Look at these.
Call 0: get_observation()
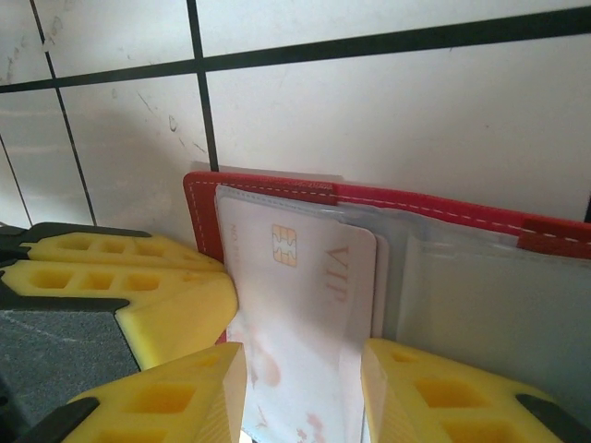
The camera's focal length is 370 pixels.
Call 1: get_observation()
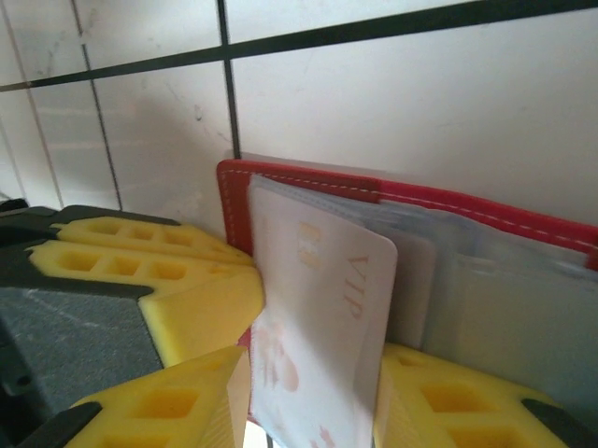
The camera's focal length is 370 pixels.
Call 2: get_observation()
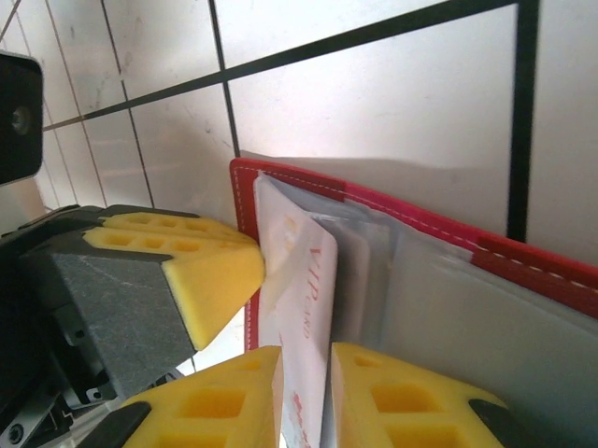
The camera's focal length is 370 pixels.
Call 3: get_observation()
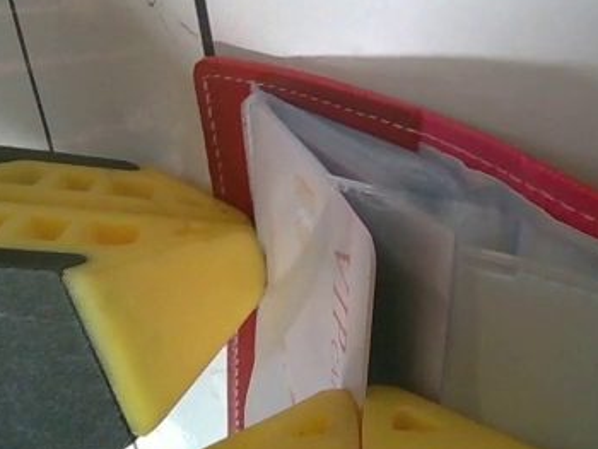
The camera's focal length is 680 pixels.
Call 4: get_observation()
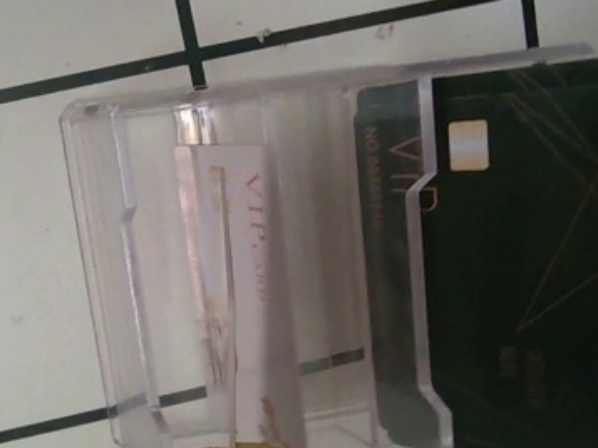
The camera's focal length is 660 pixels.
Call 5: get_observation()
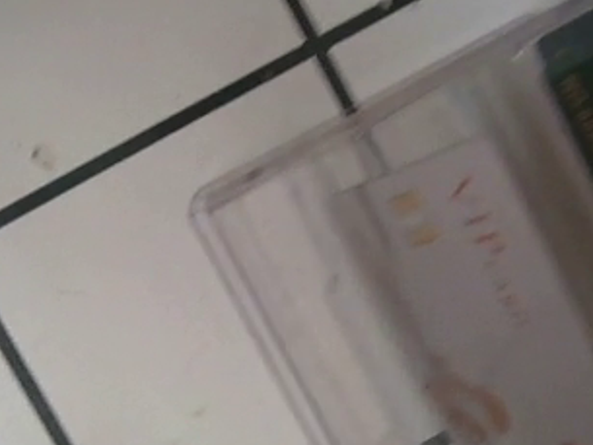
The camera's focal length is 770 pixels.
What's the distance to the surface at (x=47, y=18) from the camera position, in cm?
The surface at (x=47, y=18) is at a depth of 17.9 cm.
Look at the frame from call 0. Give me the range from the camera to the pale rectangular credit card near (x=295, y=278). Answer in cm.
The estimated depth of the pale rectangular credit card near (x=295, y=278) from the camera is 10.3 cm.
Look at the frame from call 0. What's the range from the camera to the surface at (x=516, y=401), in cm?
The surface at (x=516, y=401) has a depth from the camera of 6.3 cm.
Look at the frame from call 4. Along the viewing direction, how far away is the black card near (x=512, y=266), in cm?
The range from the camera to the black card near (x=512, y=266) is 15.3 cm.
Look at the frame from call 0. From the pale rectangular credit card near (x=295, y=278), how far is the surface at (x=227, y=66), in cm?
Going straight from the pale rectangular credit card near (x=295, y=278) to the surface at (x=227, y=66) covers 6.3 cm.
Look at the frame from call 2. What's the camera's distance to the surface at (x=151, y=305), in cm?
Relative to the camera, the surface at (x=151, y=305) sits at a depth of 11.9 cm.
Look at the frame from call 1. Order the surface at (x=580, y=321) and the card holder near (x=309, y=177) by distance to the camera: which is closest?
Between the surface at (x=580, y=321) and the card holder near (x=309, y=177), the one that comes first in depth is the surface at (x=580, y=321).
